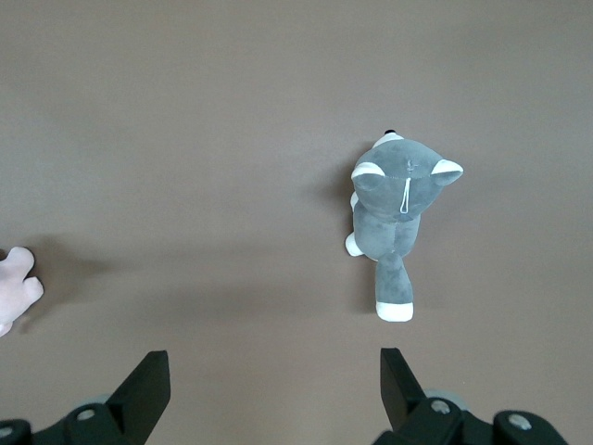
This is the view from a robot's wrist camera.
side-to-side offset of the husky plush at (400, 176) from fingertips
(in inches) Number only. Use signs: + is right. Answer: 5.5
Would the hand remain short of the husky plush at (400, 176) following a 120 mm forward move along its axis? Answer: Yes.
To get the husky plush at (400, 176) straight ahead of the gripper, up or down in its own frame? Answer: up
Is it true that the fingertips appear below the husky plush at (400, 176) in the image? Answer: Yes.
